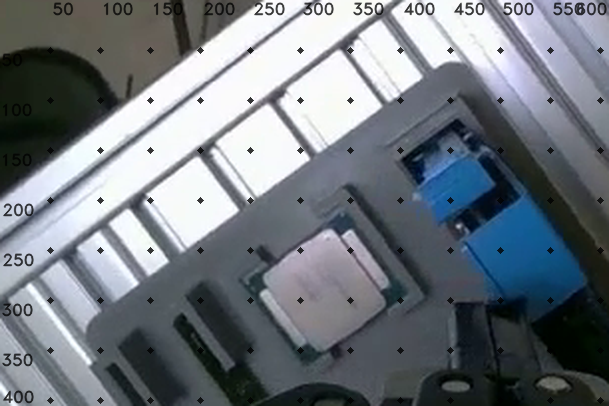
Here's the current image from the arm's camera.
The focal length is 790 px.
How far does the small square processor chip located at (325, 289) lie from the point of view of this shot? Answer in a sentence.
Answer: It's roughly 12.9 in from the lens.
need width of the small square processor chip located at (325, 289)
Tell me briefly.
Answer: 1.9 in, roughly.
